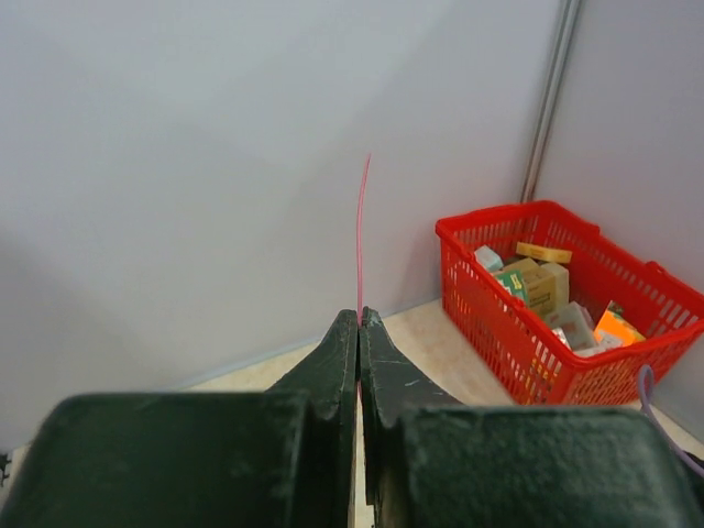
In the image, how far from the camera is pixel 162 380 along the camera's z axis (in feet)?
2.789

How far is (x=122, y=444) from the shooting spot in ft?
0.104

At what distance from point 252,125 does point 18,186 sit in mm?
329

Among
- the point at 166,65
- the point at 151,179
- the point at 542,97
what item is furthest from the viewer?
the point at 542,97

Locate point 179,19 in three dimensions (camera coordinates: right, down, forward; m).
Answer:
(-0.232, -0.320, 0.554)

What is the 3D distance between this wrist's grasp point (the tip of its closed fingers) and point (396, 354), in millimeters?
51

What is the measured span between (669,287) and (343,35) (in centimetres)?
71.3

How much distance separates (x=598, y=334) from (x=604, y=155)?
35.7 centimetres

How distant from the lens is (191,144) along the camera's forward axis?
64.7cm

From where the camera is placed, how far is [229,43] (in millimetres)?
597

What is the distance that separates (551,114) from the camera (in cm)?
93.8

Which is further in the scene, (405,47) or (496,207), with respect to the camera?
(496,207)

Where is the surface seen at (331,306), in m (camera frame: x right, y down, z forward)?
(-0.058, 0.093, 0.962)

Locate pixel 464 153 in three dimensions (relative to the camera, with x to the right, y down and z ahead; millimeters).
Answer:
(227, -235, 908)

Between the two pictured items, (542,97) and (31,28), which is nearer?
(31,28)

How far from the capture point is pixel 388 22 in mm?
685

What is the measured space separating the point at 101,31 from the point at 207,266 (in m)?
0.383

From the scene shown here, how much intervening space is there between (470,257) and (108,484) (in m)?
0.835

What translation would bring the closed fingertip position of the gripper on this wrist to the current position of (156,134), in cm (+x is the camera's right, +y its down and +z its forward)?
(-29.2, -20.7, 46.8)

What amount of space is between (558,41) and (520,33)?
0.101m

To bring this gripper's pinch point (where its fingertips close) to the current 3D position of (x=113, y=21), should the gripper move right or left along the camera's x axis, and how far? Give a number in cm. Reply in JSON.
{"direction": "left", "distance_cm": 30.2}

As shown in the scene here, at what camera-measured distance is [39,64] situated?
515mm

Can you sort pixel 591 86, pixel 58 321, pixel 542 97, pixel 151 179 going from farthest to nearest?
pixel 542 97, pixel 591 86, pixel 58 321, pixel 151 179

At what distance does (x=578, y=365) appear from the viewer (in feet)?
2.002

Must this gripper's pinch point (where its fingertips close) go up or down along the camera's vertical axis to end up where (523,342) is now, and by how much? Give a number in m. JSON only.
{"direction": "down", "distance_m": 0.115}

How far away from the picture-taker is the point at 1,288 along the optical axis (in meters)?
0.629

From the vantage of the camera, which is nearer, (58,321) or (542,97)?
(58,321)
